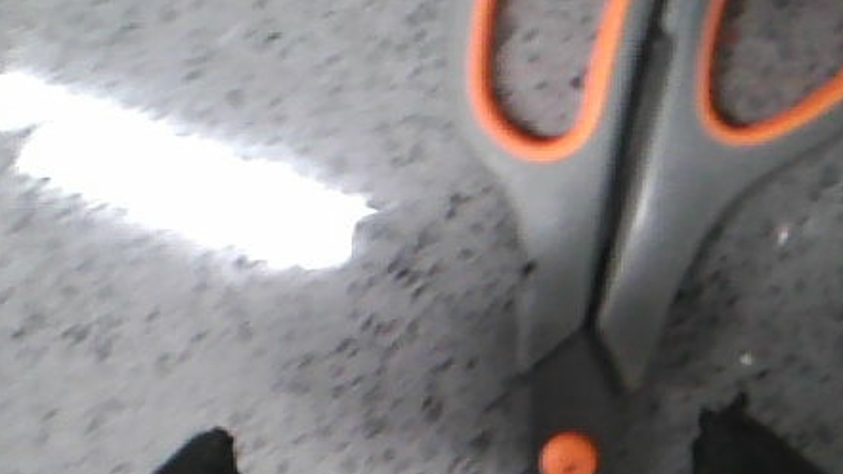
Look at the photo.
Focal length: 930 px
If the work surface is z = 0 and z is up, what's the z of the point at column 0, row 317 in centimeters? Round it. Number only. 0
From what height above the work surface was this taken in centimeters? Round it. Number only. 17
